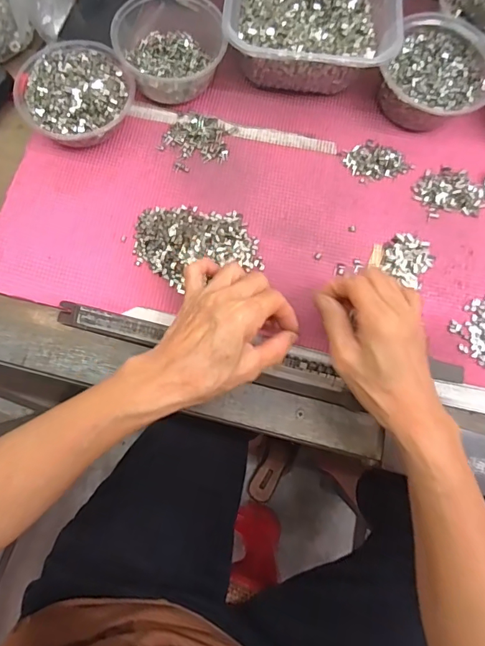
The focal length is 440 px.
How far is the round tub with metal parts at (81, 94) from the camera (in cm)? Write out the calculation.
Edge pixels: (13, 94), (135, 94)
Physical size ≈ 12.6 cm
Size in pixels = 135 - 13 = 122 px
Distance from the camera = focal length * physical size / size in pixels = 440 * 12.6 / 122 = 45.4 cm
